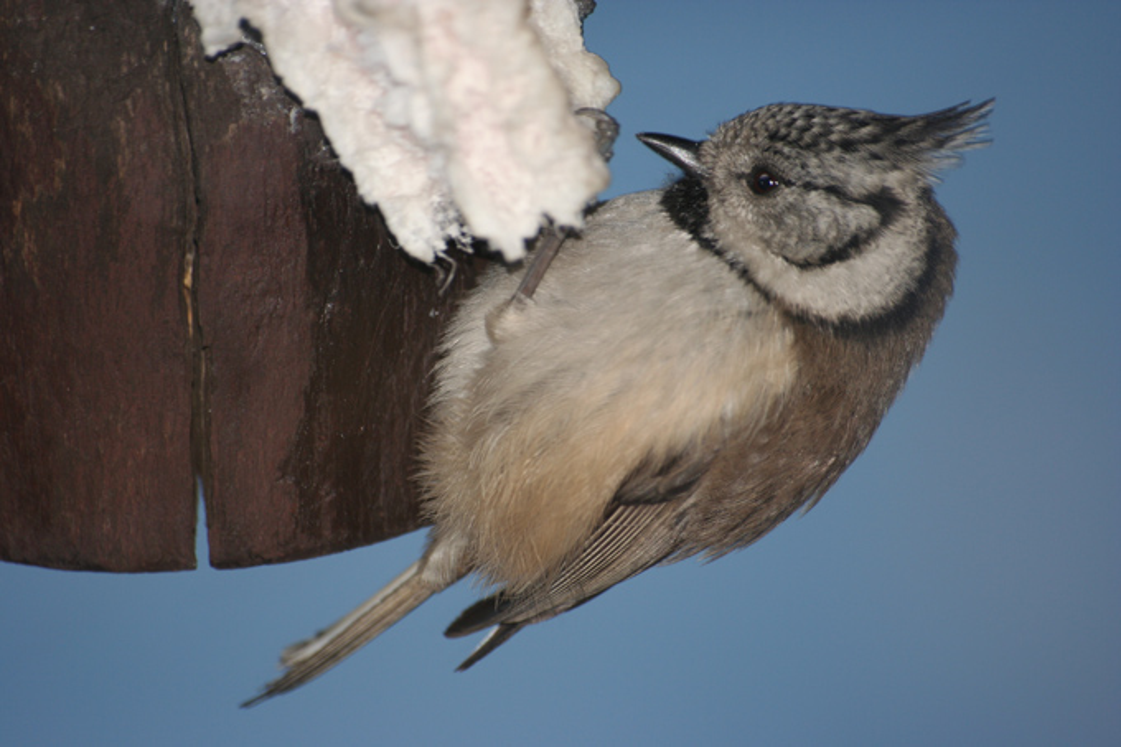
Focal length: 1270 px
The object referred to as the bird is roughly 12.0cm long.
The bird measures 4.5cm across.
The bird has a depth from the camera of 15.5cm.
